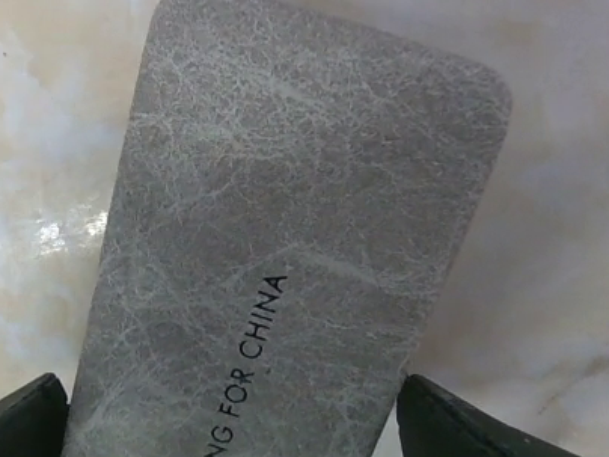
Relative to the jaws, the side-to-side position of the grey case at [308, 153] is 1.3 cm right.
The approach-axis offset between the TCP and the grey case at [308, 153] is 0.7 cm.
